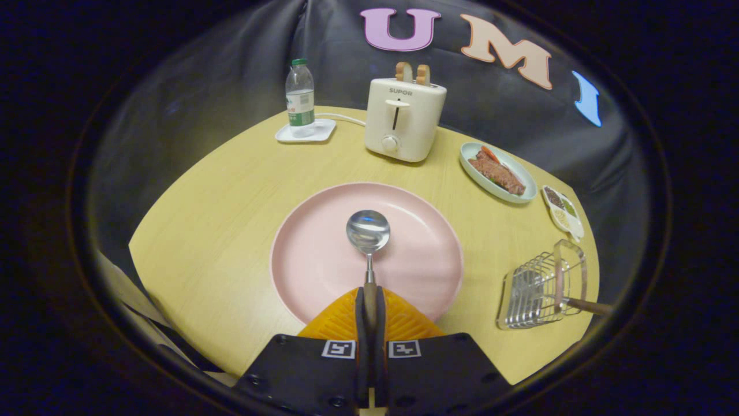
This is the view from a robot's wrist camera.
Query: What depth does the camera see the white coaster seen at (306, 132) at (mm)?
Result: roughly 394 millimeters
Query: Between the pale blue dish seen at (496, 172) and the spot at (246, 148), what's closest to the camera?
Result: the pale blue dish seen at (496, 172)
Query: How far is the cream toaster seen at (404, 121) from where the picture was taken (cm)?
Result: roughly 27.7 centimeters
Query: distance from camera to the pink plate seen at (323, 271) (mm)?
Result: roughly 199 millimeters
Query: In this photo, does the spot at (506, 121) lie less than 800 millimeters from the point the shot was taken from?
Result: yep
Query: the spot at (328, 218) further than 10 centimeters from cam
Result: yep
